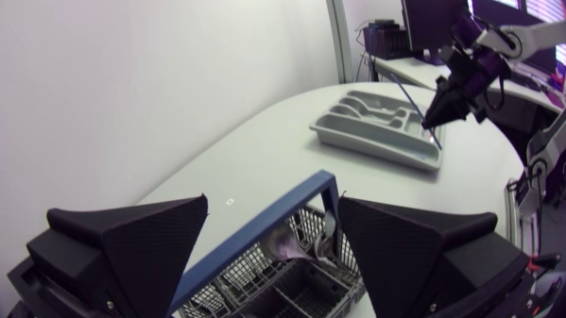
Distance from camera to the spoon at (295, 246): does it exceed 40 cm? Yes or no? No.
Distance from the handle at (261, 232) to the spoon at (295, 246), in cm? 7.4 cm.
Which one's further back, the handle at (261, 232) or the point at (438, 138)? The point at (438, 138).
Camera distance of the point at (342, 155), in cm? 54.1 cm.
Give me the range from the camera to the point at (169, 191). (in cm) 56.2 cm.
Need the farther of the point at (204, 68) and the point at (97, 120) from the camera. The point at (204, 68).
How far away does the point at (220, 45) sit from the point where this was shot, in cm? 65.5 cm.
